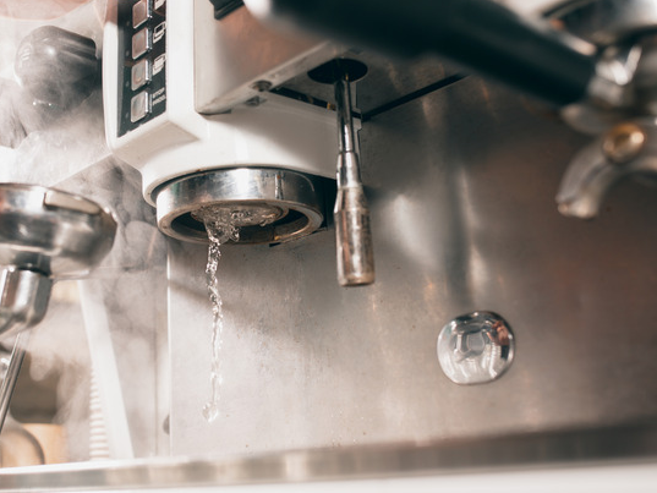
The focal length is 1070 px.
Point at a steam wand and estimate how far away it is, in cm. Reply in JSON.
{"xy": [349, 179], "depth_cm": 48.9}
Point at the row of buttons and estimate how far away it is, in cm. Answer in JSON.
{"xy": [144, 48], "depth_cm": 58.1}
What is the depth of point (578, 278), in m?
0.485
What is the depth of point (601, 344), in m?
0.473
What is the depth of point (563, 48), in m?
0.359
